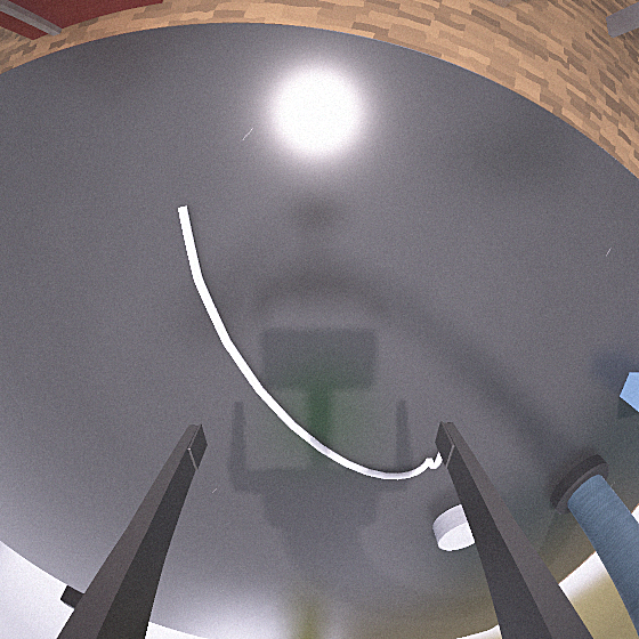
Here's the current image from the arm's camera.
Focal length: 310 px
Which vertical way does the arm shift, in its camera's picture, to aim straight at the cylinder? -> Down.
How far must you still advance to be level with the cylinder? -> 48 mm.
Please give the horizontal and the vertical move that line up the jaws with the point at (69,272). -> Left 187 mm, up 60 mm.
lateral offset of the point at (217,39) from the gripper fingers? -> Left 64 mm.
